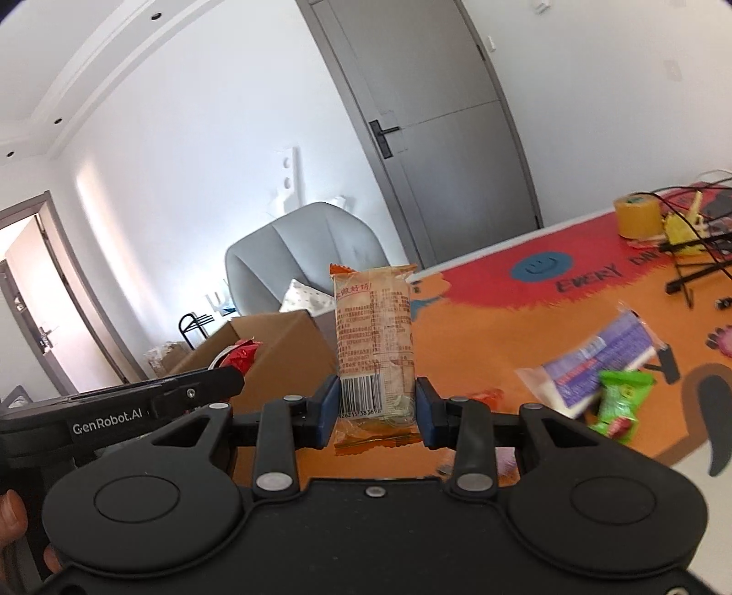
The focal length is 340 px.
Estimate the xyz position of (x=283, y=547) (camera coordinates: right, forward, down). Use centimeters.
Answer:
(-1.4, 4.0, 3.7)

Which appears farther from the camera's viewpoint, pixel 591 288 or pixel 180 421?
pixel 591 288

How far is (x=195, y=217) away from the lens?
199.5 cm

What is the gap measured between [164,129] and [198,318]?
138.7 cm

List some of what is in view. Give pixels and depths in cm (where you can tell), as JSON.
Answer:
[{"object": "yellow tape roll", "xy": [638, 215], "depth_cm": 37.7}, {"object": "red wrapper", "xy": [243, 355], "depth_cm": 20.0}, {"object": "green packet", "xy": [620, 403], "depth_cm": 18.4}, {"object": "purple-and-white packet", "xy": [595, 362], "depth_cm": 22.2}, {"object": "cardboard box", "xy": [279, 348], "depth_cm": 32.1}, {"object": "clear orange-trimmed snack packet", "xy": [374, 341]}]

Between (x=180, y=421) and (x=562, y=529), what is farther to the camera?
(x=180, y=421)

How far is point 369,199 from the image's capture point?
1.931m

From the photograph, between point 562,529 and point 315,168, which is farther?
point 315,168

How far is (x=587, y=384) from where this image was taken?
8.54 inches

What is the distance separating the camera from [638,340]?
22.2 cm

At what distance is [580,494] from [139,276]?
2887 millimetres

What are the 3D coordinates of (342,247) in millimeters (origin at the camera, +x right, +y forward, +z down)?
(-101, 1039, -167)

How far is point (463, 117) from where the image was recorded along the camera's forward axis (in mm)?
1702

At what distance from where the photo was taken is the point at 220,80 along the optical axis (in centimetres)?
161.6

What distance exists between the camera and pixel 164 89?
1.612 m

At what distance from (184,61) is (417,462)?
2471 millimetres

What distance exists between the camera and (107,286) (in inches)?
87.81

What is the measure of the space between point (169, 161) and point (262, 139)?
27.73 inches
